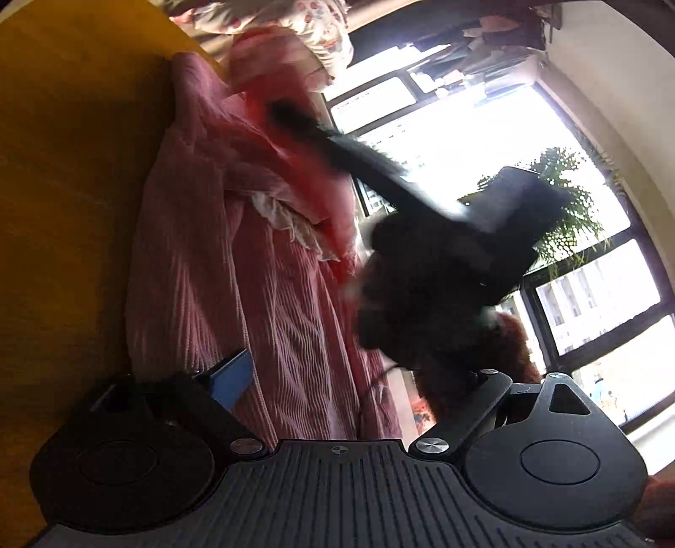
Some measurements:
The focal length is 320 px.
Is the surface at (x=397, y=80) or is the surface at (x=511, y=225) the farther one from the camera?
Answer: surface at (x=397, y=80)
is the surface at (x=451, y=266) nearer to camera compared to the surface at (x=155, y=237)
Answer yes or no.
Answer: No.
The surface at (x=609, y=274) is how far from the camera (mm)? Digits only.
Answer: 1635
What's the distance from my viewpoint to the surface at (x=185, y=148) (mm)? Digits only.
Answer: 161
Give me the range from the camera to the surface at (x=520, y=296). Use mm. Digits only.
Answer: 1983
